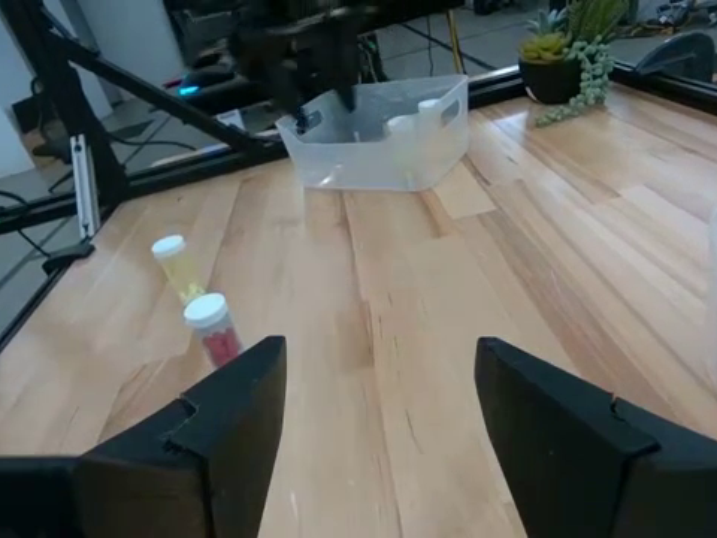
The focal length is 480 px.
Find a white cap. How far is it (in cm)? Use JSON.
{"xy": [206, 308], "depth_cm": 29.3}
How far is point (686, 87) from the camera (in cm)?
52.3
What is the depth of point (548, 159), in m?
0.493
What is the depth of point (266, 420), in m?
0.085
